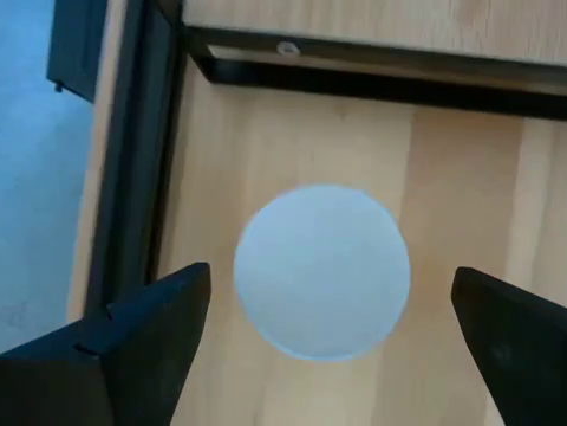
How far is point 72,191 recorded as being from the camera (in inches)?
39.39

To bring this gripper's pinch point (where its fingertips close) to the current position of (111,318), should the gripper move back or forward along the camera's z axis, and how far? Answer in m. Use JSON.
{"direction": "back", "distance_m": 0.037}

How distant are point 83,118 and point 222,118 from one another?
0.990 meters

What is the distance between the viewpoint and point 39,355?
0.059m

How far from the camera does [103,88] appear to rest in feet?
0.476

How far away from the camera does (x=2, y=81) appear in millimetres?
1029

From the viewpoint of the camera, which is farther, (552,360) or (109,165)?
(109,165)

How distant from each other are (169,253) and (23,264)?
1.066m

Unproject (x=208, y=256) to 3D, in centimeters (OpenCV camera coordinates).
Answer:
(-3.1, 1.8, 16.3)

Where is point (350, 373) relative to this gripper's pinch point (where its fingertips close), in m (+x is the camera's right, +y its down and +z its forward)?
(0.014, 0.047, 0.049)

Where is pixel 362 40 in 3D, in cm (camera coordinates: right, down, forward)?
(2.4, -5.3, 11.7)

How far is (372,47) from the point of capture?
0.388 feet

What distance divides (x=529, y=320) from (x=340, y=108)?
0.363ft

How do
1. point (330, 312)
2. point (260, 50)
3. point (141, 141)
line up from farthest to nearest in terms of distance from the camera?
point (141, 141), point (260, 50), point (330, 312)

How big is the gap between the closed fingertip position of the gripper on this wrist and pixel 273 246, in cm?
2.5

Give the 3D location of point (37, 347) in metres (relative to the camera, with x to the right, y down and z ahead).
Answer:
(-0.039, 0.021, 0.062)

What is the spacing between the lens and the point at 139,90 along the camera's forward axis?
145 mm

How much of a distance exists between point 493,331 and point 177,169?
0.130 metres

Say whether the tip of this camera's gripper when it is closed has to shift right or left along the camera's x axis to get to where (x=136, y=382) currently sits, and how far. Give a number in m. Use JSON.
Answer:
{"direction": "left", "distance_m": 0.041}

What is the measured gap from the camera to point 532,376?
0.239 feet

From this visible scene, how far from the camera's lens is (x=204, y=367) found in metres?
0.162

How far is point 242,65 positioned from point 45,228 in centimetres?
105.7

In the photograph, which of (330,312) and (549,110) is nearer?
(330,312)

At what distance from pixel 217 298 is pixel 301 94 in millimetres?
93

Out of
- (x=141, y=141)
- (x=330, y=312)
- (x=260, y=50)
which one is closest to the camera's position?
(x=330, y=312)

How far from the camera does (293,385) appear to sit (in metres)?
0.160

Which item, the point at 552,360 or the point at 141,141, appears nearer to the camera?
the point at 552,360
